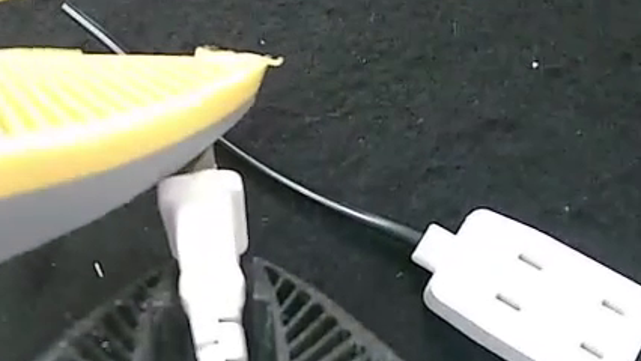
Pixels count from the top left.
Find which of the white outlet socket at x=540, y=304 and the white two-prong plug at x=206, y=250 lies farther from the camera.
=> The white outlet socket.
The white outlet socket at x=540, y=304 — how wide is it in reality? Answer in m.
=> 0.031 m.
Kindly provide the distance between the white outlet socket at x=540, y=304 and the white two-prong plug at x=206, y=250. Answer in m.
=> 0.089 m.
